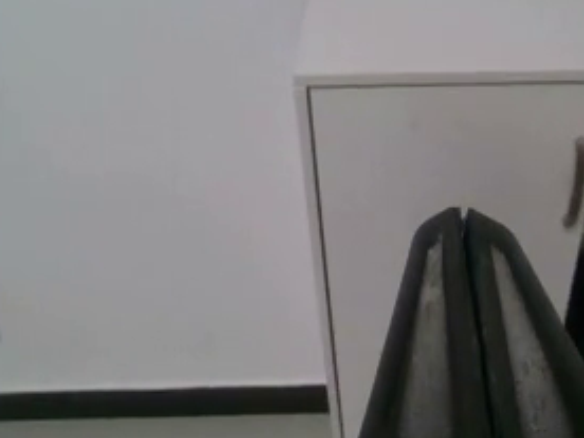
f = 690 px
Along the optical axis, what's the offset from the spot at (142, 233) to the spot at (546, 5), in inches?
-13.3 inches.
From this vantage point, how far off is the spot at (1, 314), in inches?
38.9 inches.
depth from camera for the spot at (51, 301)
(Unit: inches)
38.1 inches.
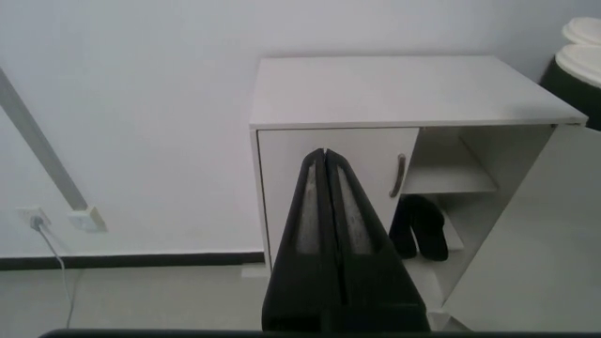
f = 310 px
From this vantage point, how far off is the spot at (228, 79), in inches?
23.7 inches.
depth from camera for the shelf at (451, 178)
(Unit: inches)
22.8 inches.
